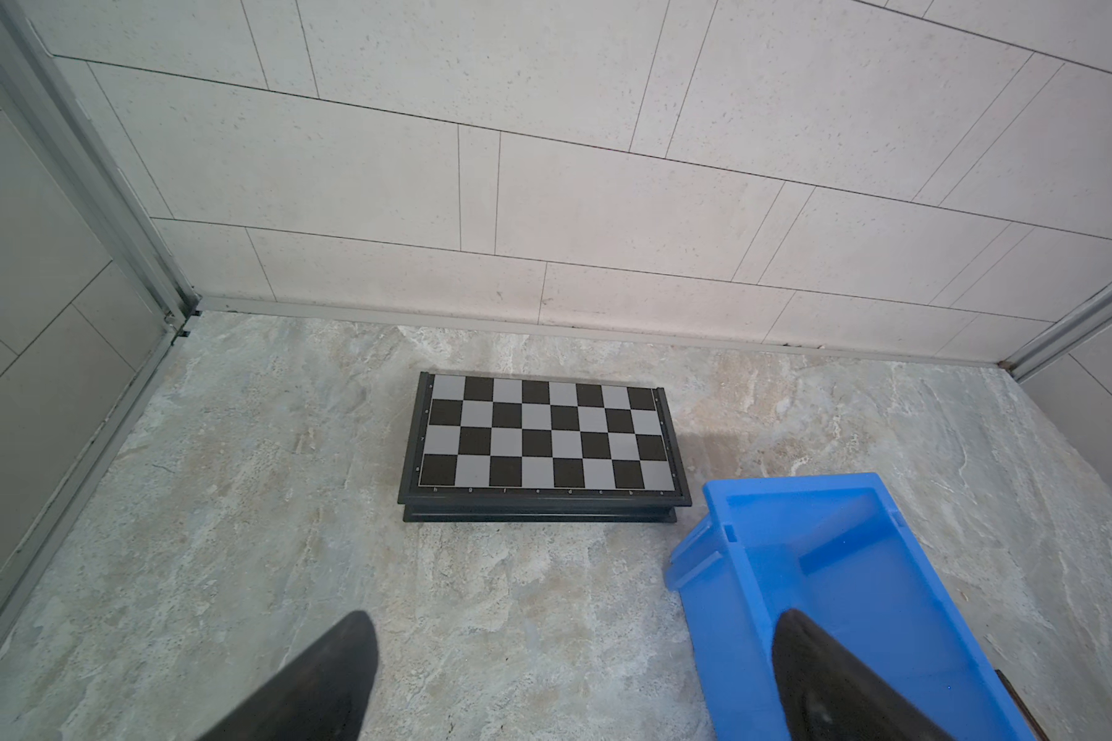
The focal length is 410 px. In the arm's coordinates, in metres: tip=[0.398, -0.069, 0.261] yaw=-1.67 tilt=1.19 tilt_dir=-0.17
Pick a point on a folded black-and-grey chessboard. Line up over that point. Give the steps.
Folded black-and-grey chessboard: pixel (539, 437)
Spot straight below the gripper: (510, 715)
Offset right in the image ≈ 0.003 m
Offset up in the image ≈ 0.184 m
Image right, in the arm's axes = (cos(yaw), sin(yaw)) = (cos(-1.67), sin(-1.67)) = (-0.099, -0.995)
Image up, in the arm's axes = (-sin(yaw), cos(yaw)) = (0.995, -0.099)
Move = offset right × image right + offset up × image up = 0.003 × (-0.099, -0.995) + 0.184 × (0.995, -0.099) = (0.183, -0.021) m
Goal = tip + move = (0.398, -0.069) + (0.183, -0.021) = (0.581, -0.090) m
Distance to move = √(0.183² + (-0.021)²) = 0.184 m
Lined up already (within 0.02 m)? 0.184 ≥ 0.02, so no
